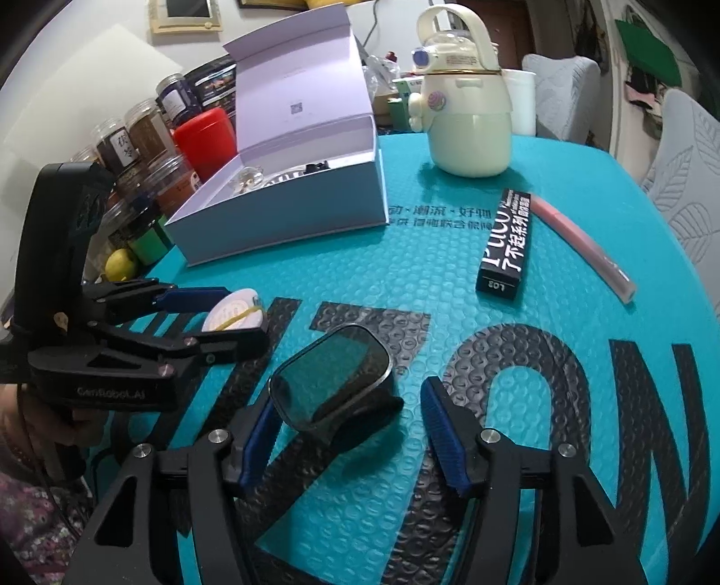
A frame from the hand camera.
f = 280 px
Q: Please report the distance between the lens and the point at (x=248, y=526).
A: roughly 9 centimetres
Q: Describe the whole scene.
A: A table with a teal cover and large black lettering holds an open pale box, a cream jug, a small black box and a pink tube. Two black gripper devices are in view, one at the left held by a hand and one at the bottom with its jaws around a dark, glossy object. Jars and a red container stand at the left, and patterned chairs are at the right.
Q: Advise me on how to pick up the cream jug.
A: Keep it upright and lift it by the handle on top, in case there is liquid inside.
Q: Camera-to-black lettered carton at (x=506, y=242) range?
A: roughly 15 centimetres
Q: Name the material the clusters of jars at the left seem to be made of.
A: Clear plastic or glass
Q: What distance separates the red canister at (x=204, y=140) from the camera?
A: roughly 32 centimetres
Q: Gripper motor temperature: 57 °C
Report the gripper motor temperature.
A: The gripper motor temperature is 57 °C.
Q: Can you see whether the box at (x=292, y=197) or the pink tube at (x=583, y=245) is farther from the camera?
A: the box
